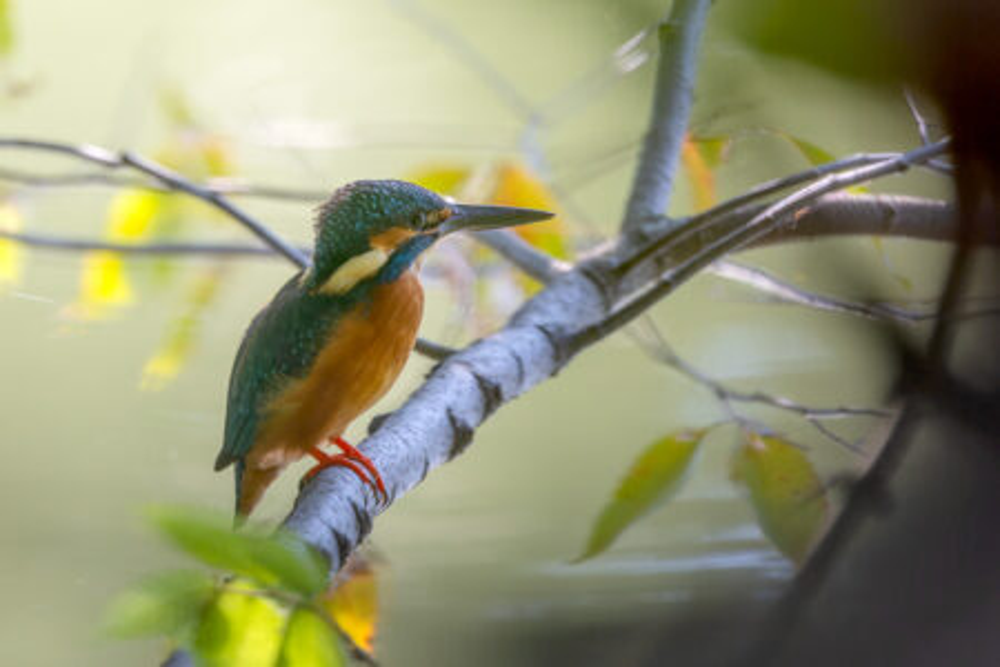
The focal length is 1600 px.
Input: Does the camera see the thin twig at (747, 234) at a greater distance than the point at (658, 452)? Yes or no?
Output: No
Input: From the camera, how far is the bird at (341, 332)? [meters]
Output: 0.516m
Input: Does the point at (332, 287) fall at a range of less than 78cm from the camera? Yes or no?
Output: Yes
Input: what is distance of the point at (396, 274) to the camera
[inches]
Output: 20.2in
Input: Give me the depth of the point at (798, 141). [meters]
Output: 0.512m
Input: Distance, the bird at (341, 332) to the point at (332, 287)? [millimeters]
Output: 15mm
